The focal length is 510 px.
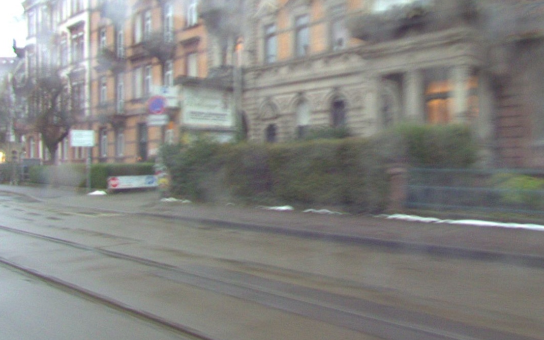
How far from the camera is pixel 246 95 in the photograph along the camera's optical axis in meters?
26.0

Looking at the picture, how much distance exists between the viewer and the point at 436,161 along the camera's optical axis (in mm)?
12534

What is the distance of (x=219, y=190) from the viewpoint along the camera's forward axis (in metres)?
17.8

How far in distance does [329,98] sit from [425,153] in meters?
9.60

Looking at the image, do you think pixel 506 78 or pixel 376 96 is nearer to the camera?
pixel 506 78

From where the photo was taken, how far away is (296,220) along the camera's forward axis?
1301 centimetres

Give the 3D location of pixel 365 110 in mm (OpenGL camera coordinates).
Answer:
(3360, 2062, -17903)

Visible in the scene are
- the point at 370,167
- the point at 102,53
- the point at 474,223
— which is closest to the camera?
the point at 474,223

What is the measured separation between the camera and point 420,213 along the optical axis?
11.9 meters

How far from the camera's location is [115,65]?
3515 cm

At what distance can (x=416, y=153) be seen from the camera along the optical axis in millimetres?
12343

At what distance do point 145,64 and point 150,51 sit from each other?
2417 millimetres

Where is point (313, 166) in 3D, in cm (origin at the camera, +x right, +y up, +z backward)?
(119, 9, -1432)

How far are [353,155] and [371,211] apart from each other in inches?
58.6

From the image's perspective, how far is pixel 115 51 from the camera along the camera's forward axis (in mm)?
36788

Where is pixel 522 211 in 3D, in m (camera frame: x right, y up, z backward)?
(5.63, -0.91, -10.87)

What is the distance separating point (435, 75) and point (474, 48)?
2.58m

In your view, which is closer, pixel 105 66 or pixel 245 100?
pixel 245 100

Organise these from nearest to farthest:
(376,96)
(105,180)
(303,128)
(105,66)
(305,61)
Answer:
(376,96) < (303,128) < (305,61) < (105,180) < (105,66)

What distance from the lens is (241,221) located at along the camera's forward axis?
44.7 ft

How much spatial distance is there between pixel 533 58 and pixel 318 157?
7.85 meters

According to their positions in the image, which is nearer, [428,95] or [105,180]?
[428,95]

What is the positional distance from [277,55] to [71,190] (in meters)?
13.2
